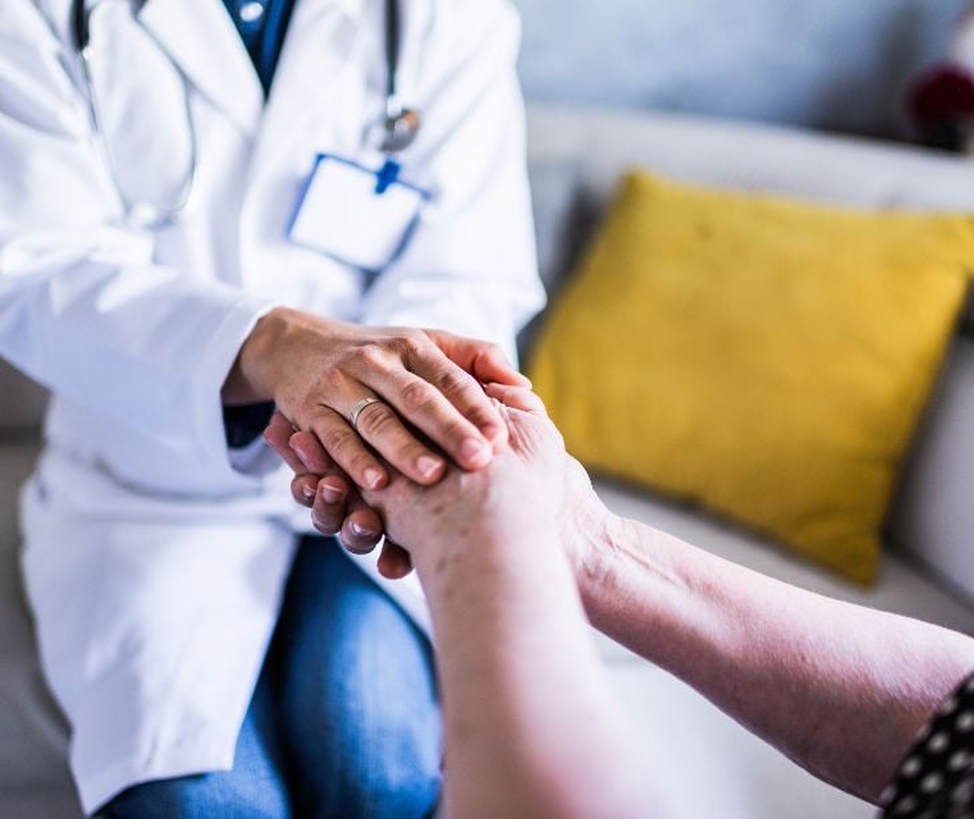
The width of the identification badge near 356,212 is 8.8 centimetres.
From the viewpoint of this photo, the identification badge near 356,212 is 112.1 centimetres away.
